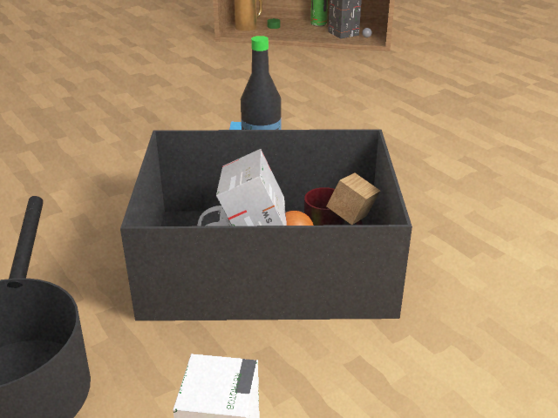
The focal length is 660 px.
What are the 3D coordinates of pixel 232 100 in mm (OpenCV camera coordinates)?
(-118, -276, 1668)

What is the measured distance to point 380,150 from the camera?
3.717ft

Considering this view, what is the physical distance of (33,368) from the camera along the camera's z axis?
0.906 m

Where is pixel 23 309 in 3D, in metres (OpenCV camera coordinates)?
(-0.358, 0.141, 0.921)

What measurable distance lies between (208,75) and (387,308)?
1038mm

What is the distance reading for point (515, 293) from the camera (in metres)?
1.043

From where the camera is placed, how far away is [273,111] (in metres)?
1.201

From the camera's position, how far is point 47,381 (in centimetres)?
77.5

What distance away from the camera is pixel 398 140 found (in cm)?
148.4

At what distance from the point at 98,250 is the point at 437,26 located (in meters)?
1.485

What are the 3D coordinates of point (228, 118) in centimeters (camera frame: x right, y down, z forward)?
(-12.0, -21.7, 157.9)

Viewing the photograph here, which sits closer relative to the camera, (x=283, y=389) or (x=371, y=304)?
(x=283, y=389)

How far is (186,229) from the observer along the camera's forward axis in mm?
900

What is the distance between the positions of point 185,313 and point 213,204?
29.6 centimetres

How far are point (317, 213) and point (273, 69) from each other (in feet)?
2.820

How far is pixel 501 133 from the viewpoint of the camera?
151.3cm

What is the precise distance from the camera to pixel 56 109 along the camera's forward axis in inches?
63.95

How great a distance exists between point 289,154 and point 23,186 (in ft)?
1.810

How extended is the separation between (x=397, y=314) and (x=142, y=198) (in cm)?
43.1

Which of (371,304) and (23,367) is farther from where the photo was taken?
(371,304)
